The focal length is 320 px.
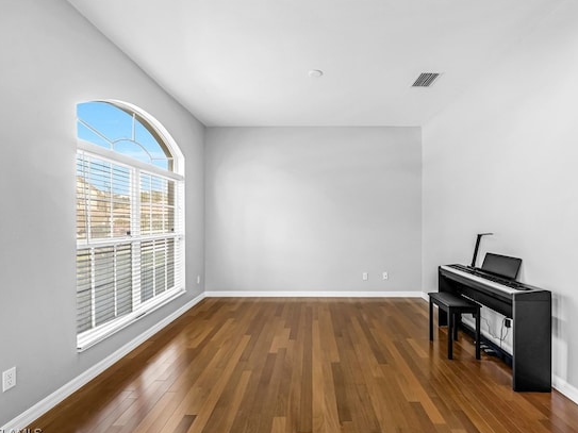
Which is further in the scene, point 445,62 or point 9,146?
point 445,62

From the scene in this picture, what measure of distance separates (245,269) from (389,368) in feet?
10.0

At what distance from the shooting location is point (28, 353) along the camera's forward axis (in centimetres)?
205

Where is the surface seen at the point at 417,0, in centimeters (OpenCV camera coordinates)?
(88, -147, 215)

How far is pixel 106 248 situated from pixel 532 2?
12.5 ft

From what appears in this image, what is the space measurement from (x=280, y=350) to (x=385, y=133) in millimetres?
3708

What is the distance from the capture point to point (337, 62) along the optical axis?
301cm

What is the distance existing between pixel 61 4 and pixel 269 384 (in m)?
3.06

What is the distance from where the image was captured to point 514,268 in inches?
103

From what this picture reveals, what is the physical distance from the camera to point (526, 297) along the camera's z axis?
7.14ft

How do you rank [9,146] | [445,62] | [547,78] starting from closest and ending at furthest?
[9,146] → [547,78] → [445,62]

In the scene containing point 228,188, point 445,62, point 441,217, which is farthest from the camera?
point 228,188

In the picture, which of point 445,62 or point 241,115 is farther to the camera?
point 241,115

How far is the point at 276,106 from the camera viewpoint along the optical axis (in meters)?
4.27

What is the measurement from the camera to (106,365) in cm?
279

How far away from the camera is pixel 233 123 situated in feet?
16.7

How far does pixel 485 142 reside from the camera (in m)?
3.12

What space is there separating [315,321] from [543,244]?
8.15 feet

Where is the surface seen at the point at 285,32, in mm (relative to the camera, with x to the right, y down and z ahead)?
(-20, -1461, 2567)

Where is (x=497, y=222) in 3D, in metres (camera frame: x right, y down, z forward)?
(1.99, 0.06, 2.93)

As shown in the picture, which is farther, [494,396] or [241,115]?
[241,115]

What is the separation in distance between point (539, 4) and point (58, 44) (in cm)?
332

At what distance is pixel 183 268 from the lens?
4.54 metres
